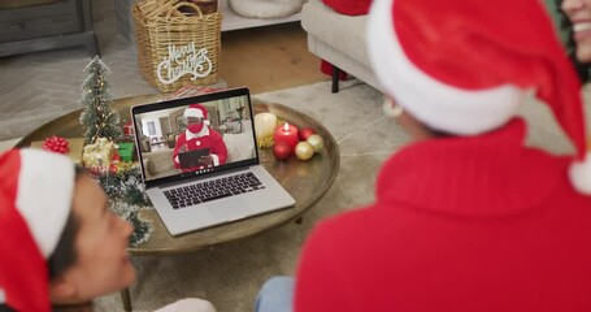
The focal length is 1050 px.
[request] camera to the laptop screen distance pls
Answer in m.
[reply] 2.96
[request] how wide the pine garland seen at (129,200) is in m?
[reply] 0.10
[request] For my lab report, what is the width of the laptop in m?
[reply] 0.37
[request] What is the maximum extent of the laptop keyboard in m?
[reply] 0.26
